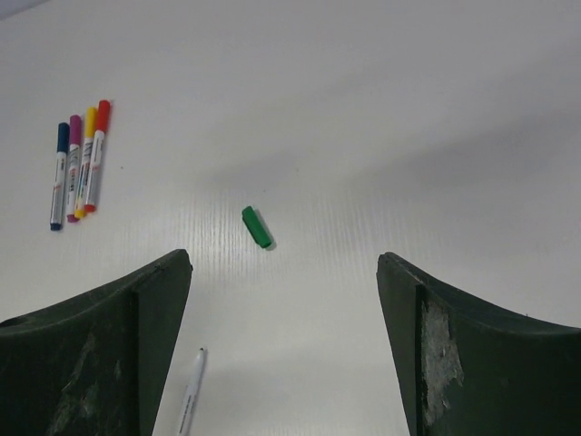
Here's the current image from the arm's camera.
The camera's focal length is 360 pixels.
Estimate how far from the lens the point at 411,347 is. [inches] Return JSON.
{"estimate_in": 4.1}
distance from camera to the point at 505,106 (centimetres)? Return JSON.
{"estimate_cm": 29.9}
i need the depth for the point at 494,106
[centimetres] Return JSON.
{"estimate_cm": 30.1}
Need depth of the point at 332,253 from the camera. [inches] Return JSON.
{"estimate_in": 12.2}
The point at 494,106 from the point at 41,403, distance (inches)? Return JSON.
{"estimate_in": 13.5}
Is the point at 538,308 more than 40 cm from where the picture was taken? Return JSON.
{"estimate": false}
